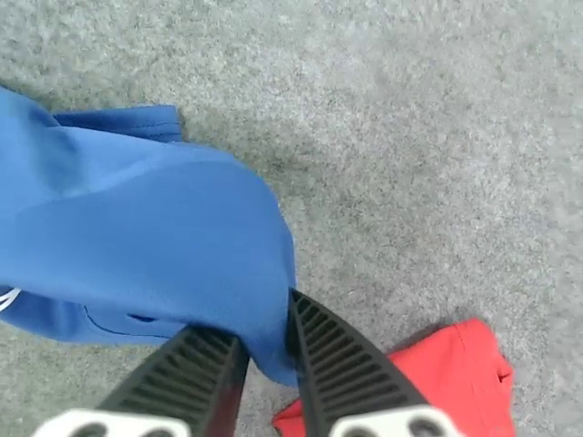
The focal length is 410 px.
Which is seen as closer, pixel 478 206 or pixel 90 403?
pixel 90 403

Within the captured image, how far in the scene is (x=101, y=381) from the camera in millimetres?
236

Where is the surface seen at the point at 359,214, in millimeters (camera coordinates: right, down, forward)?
(40, -3, 277)

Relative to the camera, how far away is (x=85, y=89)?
8.51 inches

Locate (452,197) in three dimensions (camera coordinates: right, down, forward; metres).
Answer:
(0.110, -0.016, 0.298)

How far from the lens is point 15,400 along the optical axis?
222mm

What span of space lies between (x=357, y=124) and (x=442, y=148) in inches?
2.65

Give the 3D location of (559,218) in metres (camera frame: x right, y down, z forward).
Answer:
(0.208, 0.000, 0.331)

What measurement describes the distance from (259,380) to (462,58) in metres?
0.26

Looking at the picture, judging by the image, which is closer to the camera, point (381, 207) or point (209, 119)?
point (209, 119)

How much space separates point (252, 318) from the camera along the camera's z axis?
0.374 feet

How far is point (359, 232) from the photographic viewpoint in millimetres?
279

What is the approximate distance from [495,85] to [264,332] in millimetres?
268

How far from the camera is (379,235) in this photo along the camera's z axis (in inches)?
11.16

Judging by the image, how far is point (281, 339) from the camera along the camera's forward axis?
120 mm

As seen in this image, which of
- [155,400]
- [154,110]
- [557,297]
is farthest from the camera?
[557,297]

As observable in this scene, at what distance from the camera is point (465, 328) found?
11.50 inches

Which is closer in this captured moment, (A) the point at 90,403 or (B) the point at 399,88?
(A) the point at 90,403

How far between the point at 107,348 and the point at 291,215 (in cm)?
13.2

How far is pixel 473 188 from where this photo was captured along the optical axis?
30.2cm

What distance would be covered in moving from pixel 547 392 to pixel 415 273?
0.581ft

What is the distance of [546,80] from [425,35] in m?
0.11

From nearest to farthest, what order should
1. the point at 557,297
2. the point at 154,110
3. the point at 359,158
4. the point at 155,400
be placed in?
the point at 155,400
the point at 154,110
the point at 359,158
the point at 557,297
